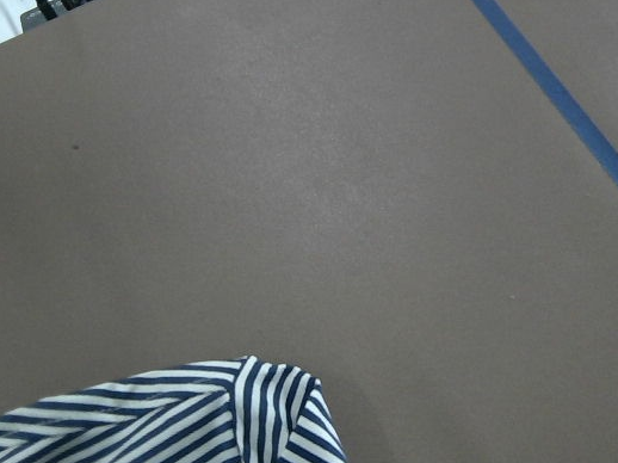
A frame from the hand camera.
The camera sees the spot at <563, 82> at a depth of 267 millimetres.
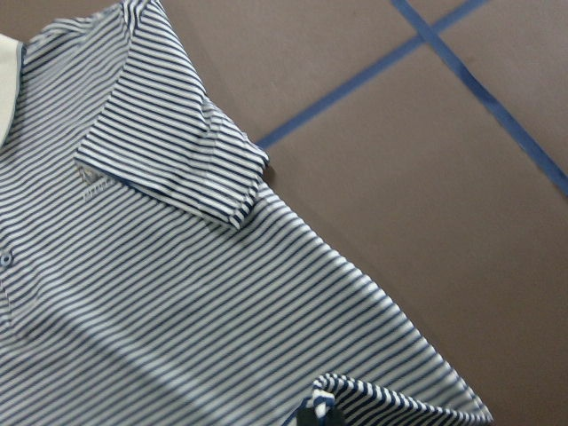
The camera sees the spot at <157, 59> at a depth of 343 millimetres.
